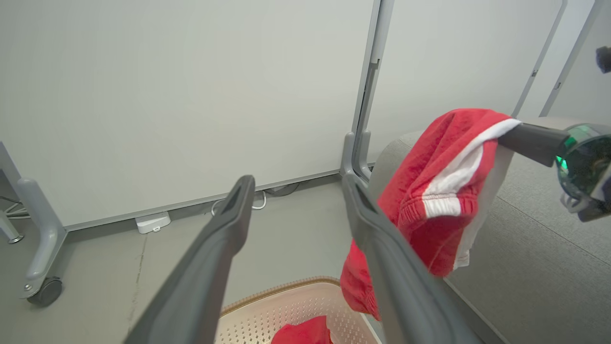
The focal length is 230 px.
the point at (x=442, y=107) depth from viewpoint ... 104.5 cm
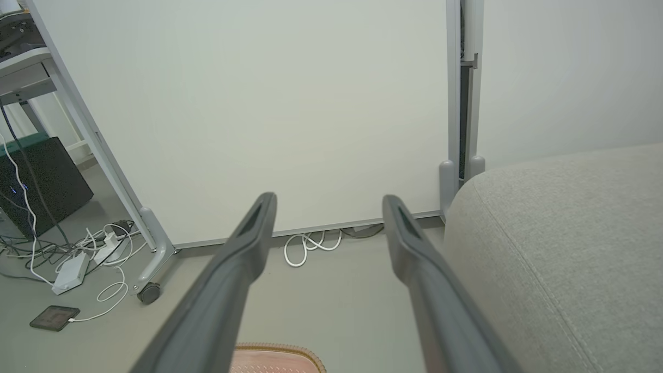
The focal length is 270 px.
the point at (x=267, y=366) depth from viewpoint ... 46.5 cm
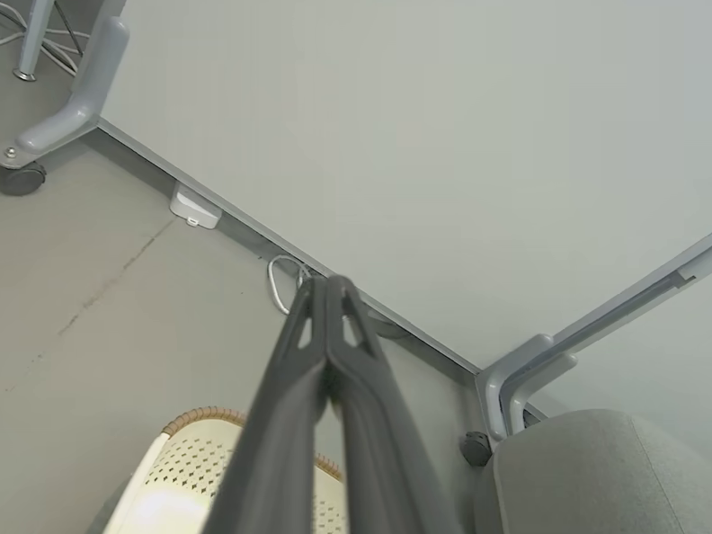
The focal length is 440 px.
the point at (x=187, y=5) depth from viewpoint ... 61.8 cm
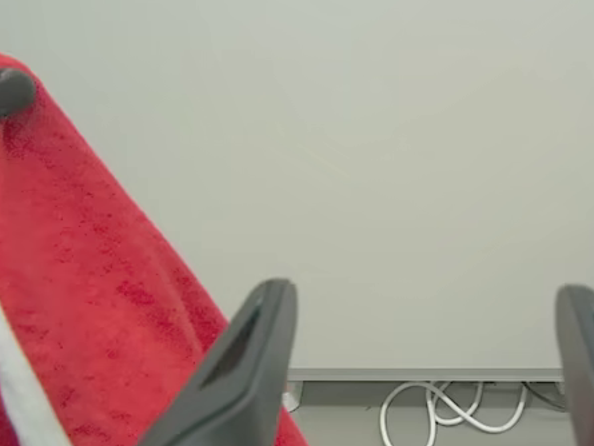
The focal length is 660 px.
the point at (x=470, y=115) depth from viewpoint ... 68.3 cm
